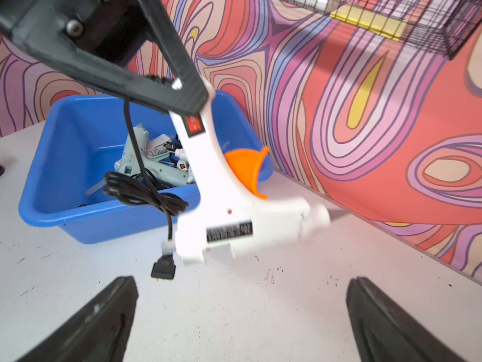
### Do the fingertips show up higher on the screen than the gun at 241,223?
No

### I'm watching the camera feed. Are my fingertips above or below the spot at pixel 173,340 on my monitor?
Above

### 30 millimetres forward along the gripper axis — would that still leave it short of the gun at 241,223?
Yes

